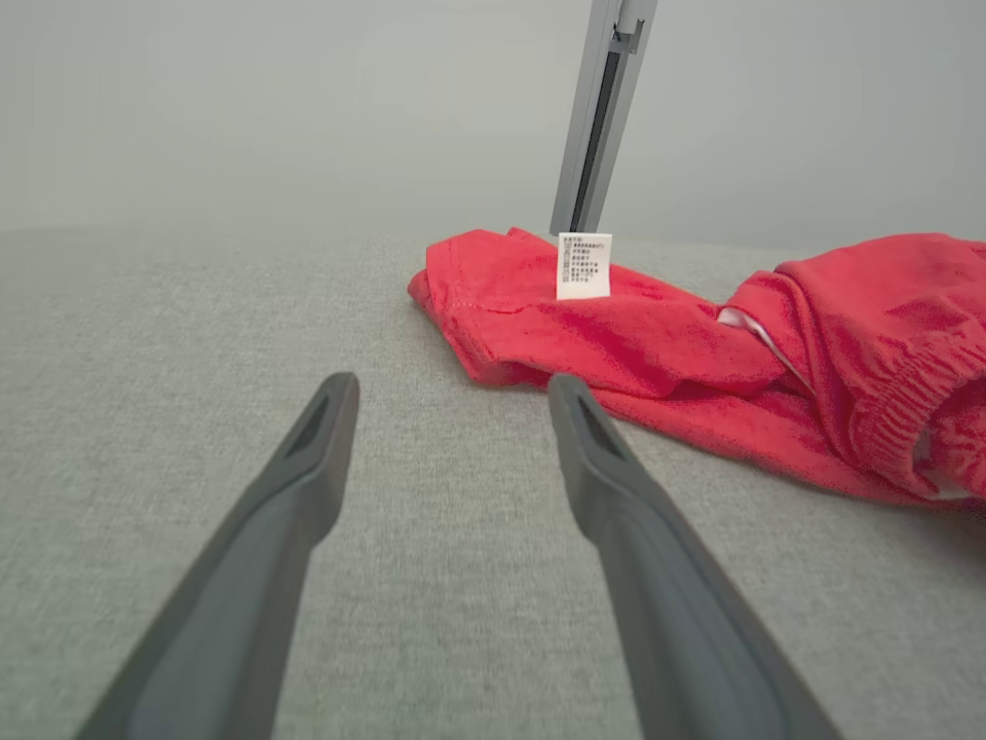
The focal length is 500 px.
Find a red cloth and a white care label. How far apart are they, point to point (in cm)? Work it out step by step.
Red cloth: pixel (951, 342), depth ≈ 16.3 cm
White care label: pixel (581, 248), depth ≈ 22.9 cm
Difference in the image plane ≈ 11.9 cm
Depth difference = 22.9 − 16.3 = 6.6 cm
Total distance = √(difference in the image plane² + depth difference²) = √(11.9² + 6.6²) = 13.6 cm
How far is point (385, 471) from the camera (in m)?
0.187
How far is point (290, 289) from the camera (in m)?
0.293
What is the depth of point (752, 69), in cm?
59.5
